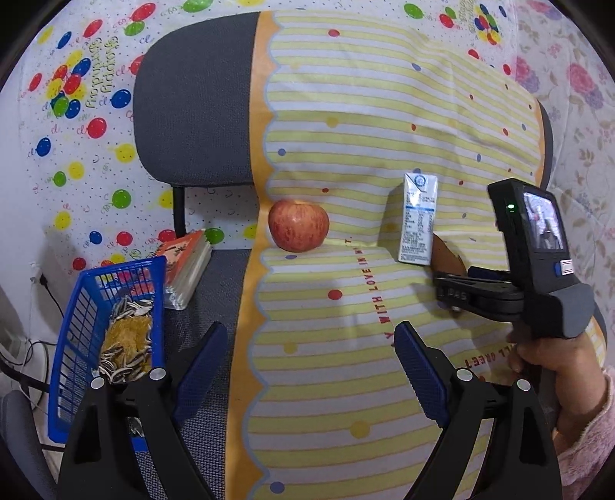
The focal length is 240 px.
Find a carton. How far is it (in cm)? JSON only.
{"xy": [419, 219], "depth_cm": 25.0}
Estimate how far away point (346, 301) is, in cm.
23.7
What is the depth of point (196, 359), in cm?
7.9
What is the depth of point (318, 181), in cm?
30.4
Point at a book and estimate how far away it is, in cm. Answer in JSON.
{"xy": [188, 269], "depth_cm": 24.0}
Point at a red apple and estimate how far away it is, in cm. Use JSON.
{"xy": [298, 225], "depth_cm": 28.5}
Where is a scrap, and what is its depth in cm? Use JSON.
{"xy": [446, 258], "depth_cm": 27.1}
